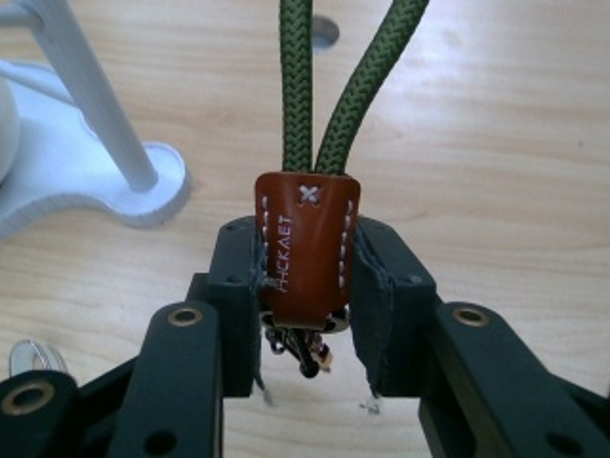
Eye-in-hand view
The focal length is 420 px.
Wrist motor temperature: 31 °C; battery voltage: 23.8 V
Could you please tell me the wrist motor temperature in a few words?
31 °C
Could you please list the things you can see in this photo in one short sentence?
A brown leather piece with a green braided cord, dark gripper jaws, a white stand-like object and a light wooden surface are in view.
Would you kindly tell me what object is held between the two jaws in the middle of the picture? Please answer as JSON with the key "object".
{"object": "brown leather piece attached to a green braided cord"}
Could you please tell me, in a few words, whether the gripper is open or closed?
Closed on an object
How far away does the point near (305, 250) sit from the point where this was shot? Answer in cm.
8.6 centimetres
